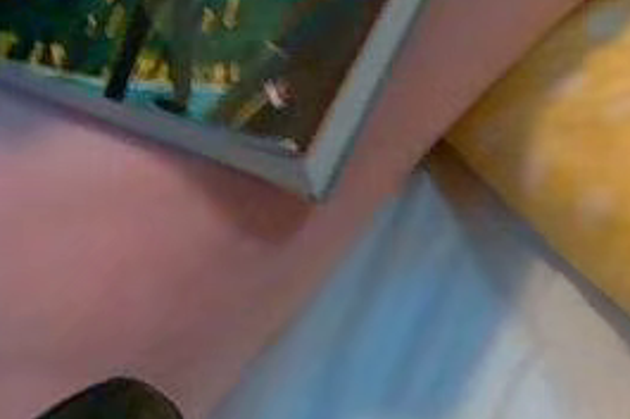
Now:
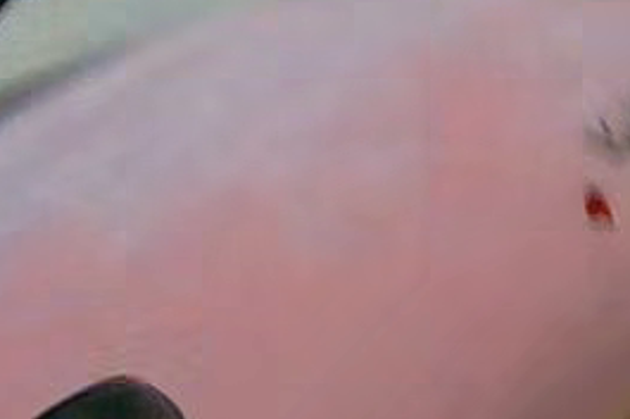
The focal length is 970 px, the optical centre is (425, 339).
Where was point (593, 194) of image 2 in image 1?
out of view
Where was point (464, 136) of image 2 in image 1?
out of view
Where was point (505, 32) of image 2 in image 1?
out of view
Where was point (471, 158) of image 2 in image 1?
out of view
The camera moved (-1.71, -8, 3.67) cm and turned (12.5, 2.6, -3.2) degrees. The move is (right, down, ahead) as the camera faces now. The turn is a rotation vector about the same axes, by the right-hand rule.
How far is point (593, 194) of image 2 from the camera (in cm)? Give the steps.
In image 1: out of view, so can't triangulate
Depth ≈ 23.8 cm
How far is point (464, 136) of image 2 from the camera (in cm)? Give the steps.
In image 1: out of view, so can't triangulate
Depth ≈ 24.1 cm
